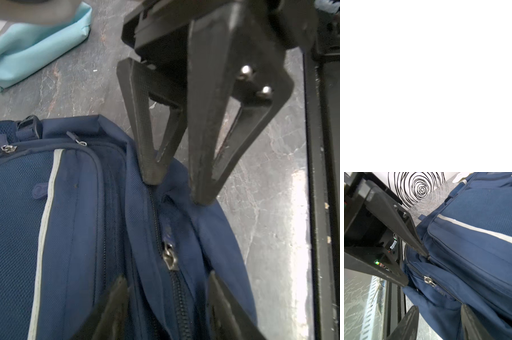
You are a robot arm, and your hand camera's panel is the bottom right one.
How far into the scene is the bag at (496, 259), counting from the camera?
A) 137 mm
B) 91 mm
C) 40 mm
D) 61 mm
B
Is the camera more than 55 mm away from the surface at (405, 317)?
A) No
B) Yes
B
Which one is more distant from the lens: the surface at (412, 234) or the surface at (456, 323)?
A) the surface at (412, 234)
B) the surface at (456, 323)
A
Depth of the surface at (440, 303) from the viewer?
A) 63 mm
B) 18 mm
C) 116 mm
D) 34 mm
C
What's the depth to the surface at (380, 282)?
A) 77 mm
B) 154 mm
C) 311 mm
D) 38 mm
C
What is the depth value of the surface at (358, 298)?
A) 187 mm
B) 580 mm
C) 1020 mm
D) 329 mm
D
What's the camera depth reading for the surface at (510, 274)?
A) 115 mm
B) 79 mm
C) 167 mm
B
